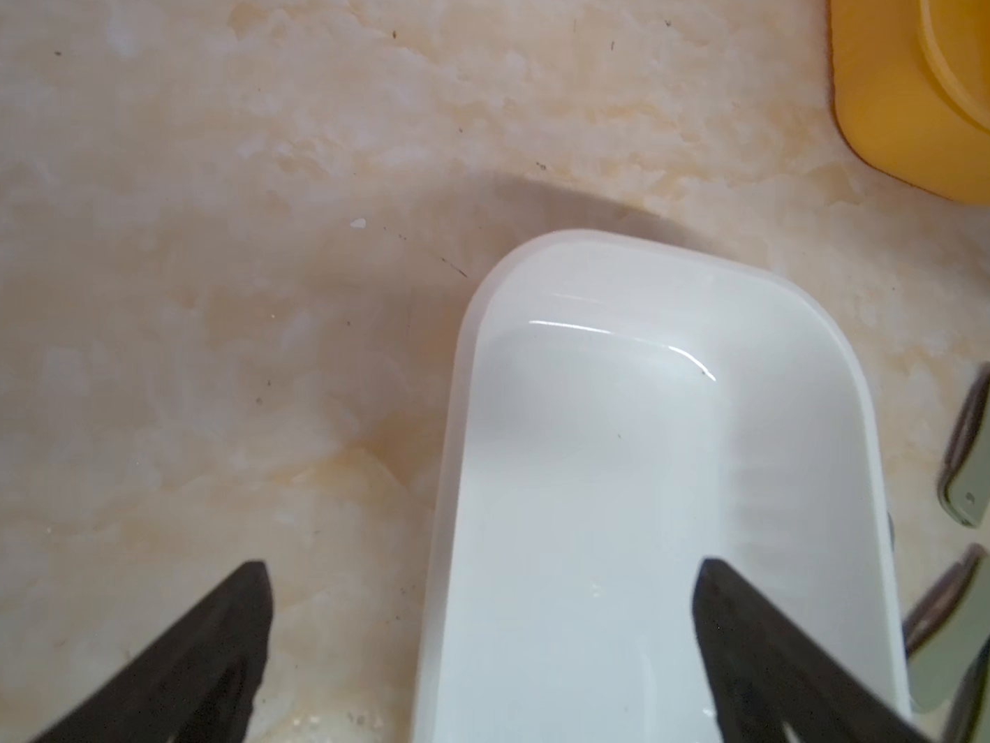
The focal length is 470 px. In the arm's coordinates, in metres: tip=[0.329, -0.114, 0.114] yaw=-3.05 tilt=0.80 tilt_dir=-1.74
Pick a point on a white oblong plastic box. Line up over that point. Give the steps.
White oblong plastic box: pixel (661, 433)
Going straight down, the gripper lands at: (413, 528)
Offset right in the picture ≈ 0.119 m
Offset up in the picture ≈ 0.036 m
Picture right, in the arm's axes = (cos(yaw), sin(yaw)) = (cos(-3.05), sin(-3.05)) = (-0.996, -0.091)
Picture up, in the arm's axes = (-sin(yaw), cos(yaw)) = (0.091, -0.996)
Move = offset right × picture right + offset up × picture up = 0.119 × (-0.996, -0.091) + 0.036 × (0.091, -0.996) = (-0.115, -0.047) m
Target = tip + move = (0.329, -0.114) + (-0.115, -0.047) = (0.214, -0.161) m
Distance to move = √((-0.115)² + (-0.047)²) = 0.124 m
Lined up before the move (within 0.02 m)? 0.124 ≥ 0.02, so no
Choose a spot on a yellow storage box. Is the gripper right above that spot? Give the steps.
Yellow storage box: pixel (931, 86)
Going straight down, the gripper lands at: (413, 528)
Offset right in the picture ≈ 0.265 m
Offset up in the picture ≈ 0.204 m
Picture right, in the arm's axes = (cos(yaw), sin(yaw)) = (cos(-3.05), sin(-3.05)) = (-0.996, -0.091)
Picture up, in the arm's axes = (-sin(yaw), cos(yaw)) = (0.091, -0.996)
Move = offset right × picture right + offset up × picture up = 0.265 × (-0.996, -0.091) + 0.204 × (0.091, -0.996) = (-0.245, -0.227) m
Target = tip + move = (0.329, -0.114) + (-0.245, -0.227) = (0.084, -0.341) m
Distance to move = √((-0.245)² + (-0.227)²) = 0.334 m
Lined up (within 0.02 m)? 0.334 ≥ 0.02, so no
